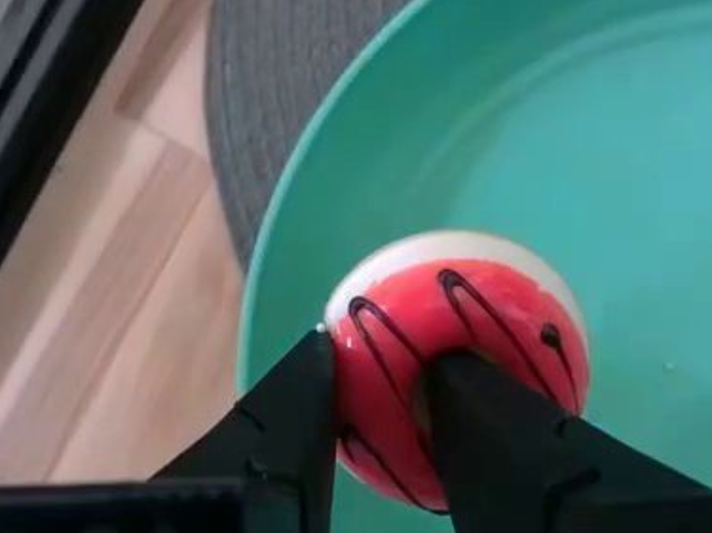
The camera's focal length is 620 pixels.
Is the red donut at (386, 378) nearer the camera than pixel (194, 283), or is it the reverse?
The red donut at (386, 378)

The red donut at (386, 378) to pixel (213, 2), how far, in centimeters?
13 centimeters

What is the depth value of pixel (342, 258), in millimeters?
136 millimeters

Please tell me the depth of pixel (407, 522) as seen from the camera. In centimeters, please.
13 centimeters

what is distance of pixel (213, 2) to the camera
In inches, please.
7 inches

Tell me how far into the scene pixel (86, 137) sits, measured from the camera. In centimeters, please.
18 centimeters

